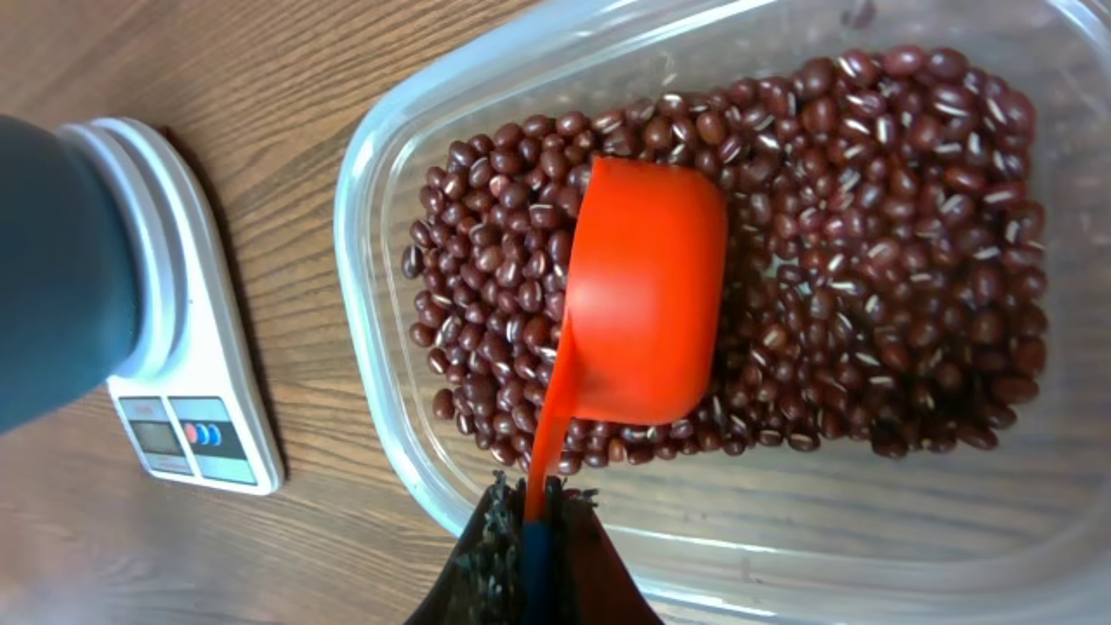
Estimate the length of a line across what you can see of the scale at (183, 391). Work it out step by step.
Actual size ≈ 21.6 cm
Edges: (109, 119), (212, 487)
Size in pixels = sqrt((212 - 109)^2 + (487 - 119)^2) = 382 px
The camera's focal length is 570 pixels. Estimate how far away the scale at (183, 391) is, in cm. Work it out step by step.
Distance from the camera = focal length * actual size / size in pixels = 570 * 21.6 / 382 = 32.2 cm
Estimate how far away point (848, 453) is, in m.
0.159
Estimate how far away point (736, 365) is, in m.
0.146
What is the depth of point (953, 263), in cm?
11.8
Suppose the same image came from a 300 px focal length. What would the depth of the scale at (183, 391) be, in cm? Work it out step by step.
Distance from the camera = focal length * actual size / size in pixels = 300 * 21.6 / 382 = 17.0 cm
